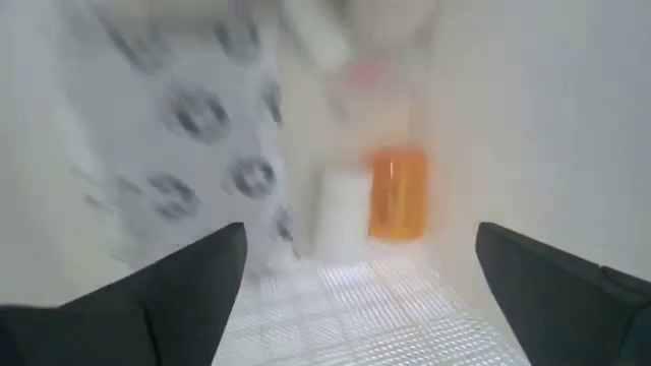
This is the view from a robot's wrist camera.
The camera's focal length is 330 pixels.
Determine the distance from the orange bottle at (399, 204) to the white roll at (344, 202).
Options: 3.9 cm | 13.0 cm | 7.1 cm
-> 3.9 cm
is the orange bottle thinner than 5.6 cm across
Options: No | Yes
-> Yes
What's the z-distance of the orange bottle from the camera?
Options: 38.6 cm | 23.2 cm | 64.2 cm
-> 23.2 cm
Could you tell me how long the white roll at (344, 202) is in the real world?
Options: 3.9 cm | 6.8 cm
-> 6.8 cm
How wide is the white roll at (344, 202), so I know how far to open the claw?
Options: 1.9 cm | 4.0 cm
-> 4.0 cm
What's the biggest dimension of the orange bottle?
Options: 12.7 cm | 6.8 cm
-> 6.8 cm
